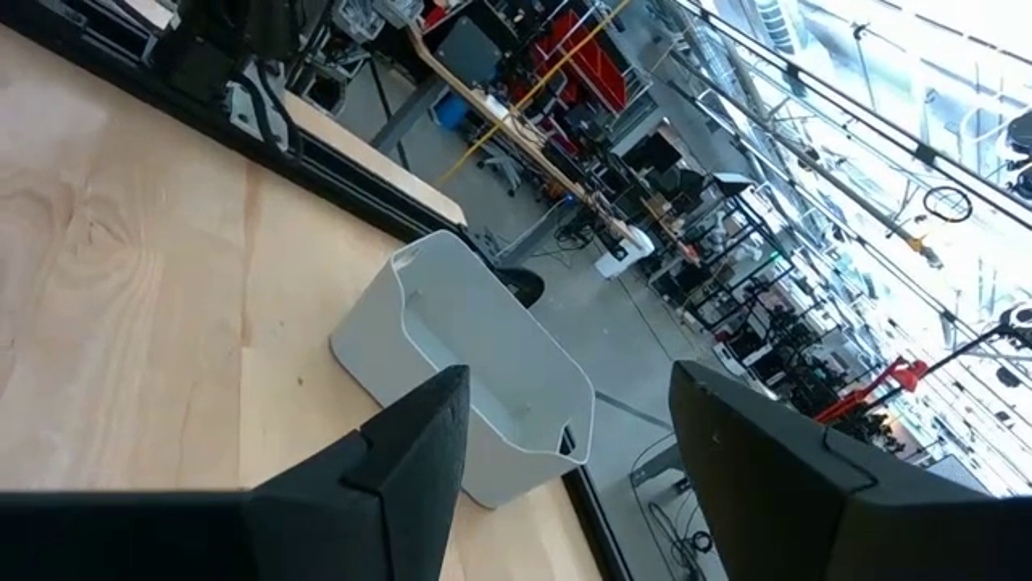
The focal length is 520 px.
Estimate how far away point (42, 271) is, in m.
0.247
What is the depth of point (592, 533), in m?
0.449
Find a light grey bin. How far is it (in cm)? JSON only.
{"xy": [436, 317], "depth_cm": 47.2}
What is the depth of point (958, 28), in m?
3.354
